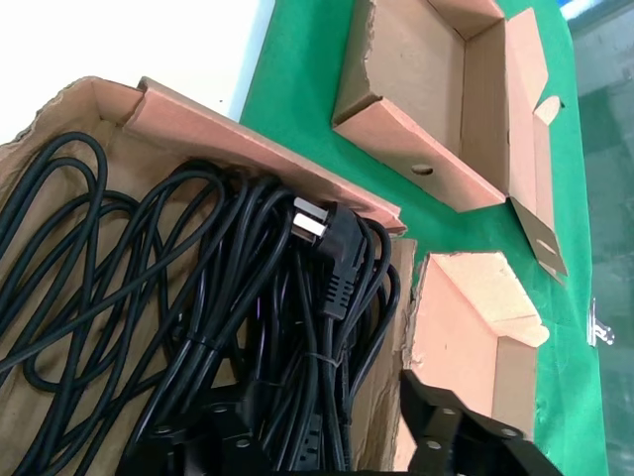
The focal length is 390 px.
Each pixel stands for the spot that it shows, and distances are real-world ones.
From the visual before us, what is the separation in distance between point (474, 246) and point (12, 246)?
1.224 ft

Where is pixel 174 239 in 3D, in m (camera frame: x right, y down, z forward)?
(-0.081, 0.000, 0.216)

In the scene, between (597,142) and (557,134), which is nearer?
(557,134)

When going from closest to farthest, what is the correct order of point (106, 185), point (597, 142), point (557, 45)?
1. point (106, 185)
2. point (557, 45)
3. point (597, 142)

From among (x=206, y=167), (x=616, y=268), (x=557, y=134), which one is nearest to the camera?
(x=206, y=167)

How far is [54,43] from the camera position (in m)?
0.21

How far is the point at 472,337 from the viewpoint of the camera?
1.124 ft

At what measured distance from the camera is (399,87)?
1.243ft

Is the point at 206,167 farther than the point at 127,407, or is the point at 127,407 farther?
the point at 206,167

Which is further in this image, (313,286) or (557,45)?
(557,45)

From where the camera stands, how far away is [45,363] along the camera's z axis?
6.82 inches

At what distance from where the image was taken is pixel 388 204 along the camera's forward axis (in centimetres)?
25.6

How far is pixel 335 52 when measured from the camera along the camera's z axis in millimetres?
333

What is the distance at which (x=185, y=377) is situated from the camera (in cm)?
18.1

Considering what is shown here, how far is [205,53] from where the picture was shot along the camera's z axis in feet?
0.86

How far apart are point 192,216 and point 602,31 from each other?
481.0cm

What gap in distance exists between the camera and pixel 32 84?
0.20 m

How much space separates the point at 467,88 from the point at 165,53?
1.118 ft

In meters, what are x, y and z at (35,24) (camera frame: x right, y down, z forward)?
(-0.150, -0.114, 0.203)

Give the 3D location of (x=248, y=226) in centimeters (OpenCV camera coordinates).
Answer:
(-3.8, -0.7, 20.7)

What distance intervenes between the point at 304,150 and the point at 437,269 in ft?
0.45

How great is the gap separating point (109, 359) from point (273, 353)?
80mm

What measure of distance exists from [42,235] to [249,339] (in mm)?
116
